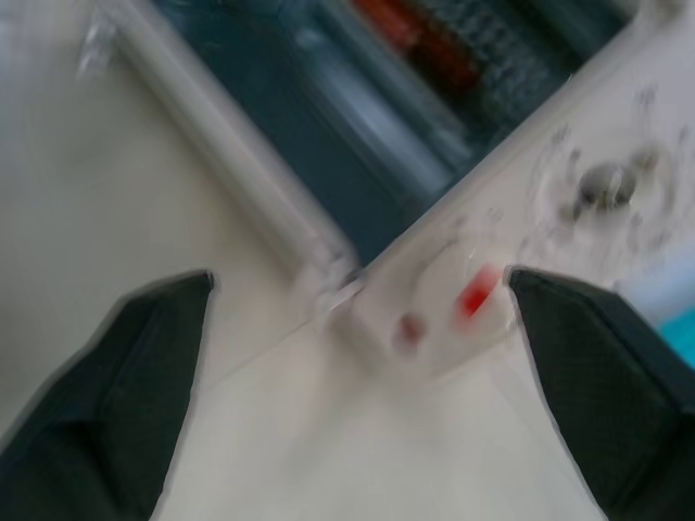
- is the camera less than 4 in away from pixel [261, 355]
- No
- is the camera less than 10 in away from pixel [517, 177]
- Yes
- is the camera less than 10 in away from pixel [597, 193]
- Yes
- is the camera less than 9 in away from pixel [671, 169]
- Yes
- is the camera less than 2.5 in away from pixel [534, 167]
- No
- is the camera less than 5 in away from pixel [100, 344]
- Yes
